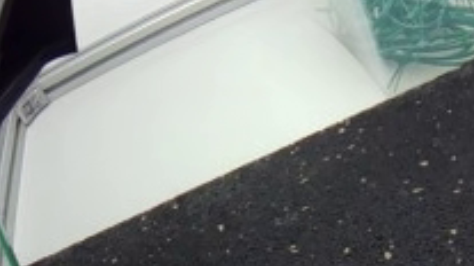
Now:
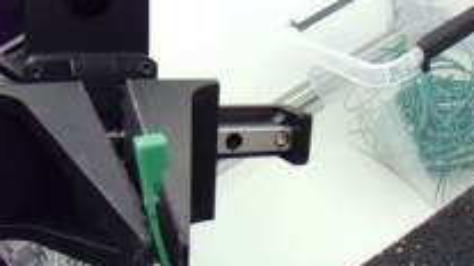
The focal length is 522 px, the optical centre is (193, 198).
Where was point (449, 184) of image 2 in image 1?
[405, 75]
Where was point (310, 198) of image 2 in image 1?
[267, 64]
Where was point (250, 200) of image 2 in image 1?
[207, 61]
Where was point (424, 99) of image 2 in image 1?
out of view
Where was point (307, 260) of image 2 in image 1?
[251, 126]
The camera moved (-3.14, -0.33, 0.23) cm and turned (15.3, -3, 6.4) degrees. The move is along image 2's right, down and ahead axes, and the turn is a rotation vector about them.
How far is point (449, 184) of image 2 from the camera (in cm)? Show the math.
In image 1: (405, 75)
Lens distortion: too large to triangulate
Estimated depth ≈ 47.4 cm
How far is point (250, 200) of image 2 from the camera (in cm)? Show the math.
In image 1: (207, 61)
Lens distortion: small
Without the rotation = (207, 61) rotated by (-15.3, 3, -6.4) degrees = (226, 201)
Disparity in x = 226 − 250 = -24 px
Pixels from centre = 226 − 193 = 33 px
Depth = (focal length × move right − pixels from centre × move ahead) / disparity = (522 × (-3.14) − 33 × 0.23) / (-24) = (-1639.08 − 7.59) / (-24) = -1646.67 / (-24) = 68.6 cm
